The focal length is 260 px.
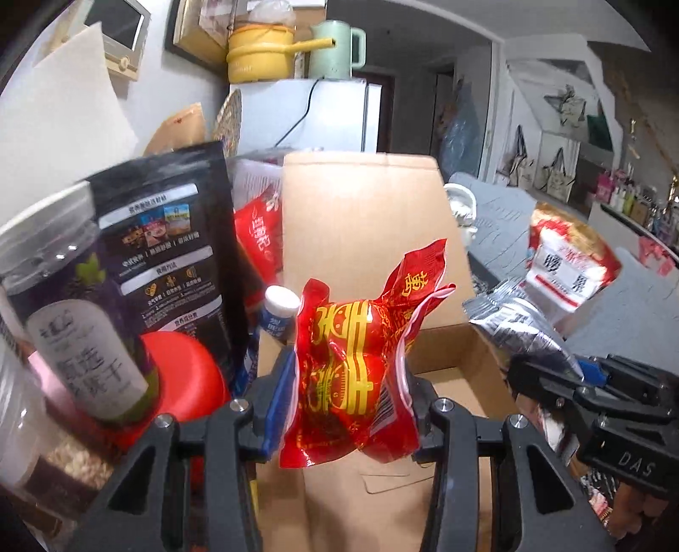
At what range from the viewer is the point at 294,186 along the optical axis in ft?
0.993

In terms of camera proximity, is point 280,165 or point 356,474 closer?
point 356,474

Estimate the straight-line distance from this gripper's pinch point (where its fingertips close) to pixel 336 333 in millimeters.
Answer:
25

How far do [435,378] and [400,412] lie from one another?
274 millimetres

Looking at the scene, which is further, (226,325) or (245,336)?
(245,336)

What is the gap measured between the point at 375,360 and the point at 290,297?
0.148 m

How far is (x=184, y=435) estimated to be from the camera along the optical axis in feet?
0.208

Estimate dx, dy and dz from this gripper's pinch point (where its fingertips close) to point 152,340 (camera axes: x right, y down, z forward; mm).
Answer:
(-132, 3, 18)

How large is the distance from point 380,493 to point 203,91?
3.293 feet

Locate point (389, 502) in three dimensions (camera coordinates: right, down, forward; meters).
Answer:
(0.050, 0.210, 0.185)

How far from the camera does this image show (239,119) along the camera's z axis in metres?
0.495

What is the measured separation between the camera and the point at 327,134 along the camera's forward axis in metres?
0.765

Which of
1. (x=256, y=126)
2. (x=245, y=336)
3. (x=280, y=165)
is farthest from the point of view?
(x=256, y=126)

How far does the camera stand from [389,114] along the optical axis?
10.121ft

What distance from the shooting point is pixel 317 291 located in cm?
12.8

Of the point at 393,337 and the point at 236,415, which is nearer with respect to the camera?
the point at 236,415

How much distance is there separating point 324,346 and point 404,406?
44 millimetres

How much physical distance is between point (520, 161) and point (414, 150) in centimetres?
172.5

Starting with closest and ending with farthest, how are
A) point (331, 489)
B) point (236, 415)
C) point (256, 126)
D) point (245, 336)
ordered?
point (236, 415)
point (331, 489)
point (245, 336)
point (256, 126)

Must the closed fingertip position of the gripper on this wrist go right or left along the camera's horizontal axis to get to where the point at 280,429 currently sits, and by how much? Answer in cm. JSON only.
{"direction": "left", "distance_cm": 1.9}

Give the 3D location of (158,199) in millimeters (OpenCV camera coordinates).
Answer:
(-138, -67, 156)

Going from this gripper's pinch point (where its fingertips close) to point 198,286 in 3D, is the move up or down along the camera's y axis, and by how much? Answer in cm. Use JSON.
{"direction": "up", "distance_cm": 3.5}

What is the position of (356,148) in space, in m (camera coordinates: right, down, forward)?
(0.062, -0.481, 0.815)

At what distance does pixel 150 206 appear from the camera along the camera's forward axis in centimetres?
15.2

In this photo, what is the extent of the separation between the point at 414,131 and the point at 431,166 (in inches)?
124.66

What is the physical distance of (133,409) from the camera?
9.1 cm

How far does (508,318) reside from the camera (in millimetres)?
116
